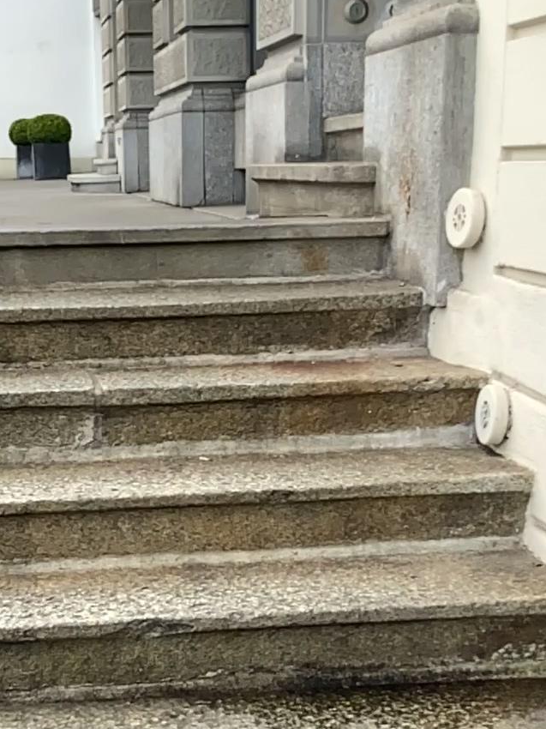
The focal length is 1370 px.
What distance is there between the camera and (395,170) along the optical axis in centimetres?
411

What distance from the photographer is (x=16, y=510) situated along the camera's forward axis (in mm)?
3038

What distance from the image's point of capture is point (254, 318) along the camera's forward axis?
3.80 m

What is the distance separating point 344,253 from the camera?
165 inches

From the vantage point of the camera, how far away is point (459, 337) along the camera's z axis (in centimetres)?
374

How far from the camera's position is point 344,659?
276cm

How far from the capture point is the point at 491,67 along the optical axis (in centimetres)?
343

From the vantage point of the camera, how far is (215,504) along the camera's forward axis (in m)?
3.15

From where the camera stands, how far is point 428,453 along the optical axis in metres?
3.27
